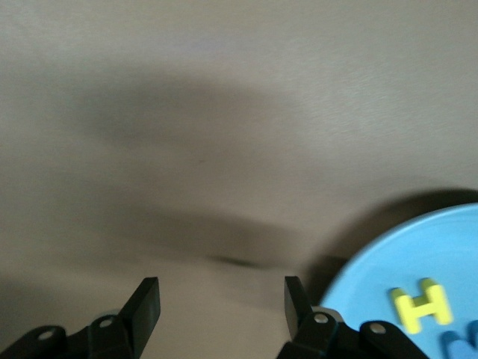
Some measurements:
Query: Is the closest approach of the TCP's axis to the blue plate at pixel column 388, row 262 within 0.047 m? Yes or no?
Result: no
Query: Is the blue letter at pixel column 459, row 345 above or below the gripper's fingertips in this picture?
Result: The blue letter at pixel column 459, row 345 appears below the gripper's fingertips in the picture.
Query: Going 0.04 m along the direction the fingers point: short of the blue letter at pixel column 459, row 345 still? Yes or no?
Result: no
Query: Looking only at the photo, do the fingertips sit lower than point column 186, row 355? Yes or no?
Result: No.
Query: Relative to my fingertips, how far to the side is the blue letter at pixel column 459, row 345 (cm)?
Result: 15.8 cm to the right, more or less.
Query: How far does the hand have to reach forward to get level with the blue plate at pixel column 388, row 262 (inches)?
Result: Approximately 0.5 in.
